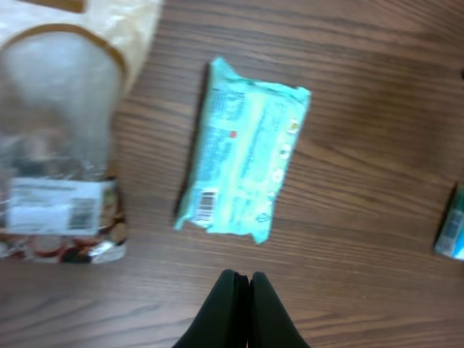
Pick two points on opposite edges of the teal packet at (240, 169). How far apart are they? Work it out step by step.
Physical size ≈ 12.0 cm
Edges: (227, 233), (260, 81)
Size in the image = √((260 − 227)² + (233 − 81)²) = 156 px
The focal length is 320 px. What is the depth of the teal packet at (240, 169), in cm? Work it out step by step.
Depth = focal length × physical size / size in the image = 320 × 12.0 / 156 = 24.6 cm
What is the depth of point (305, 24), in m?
0.249
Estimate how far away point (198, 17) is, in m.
0.226
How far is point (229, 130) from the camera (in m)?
0.224
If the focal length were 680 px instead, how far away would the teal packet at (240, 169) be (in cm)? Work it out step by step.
Depth = focal length × physical size / size in the image = 680 × 12.0 / 156 = 52.3 cm
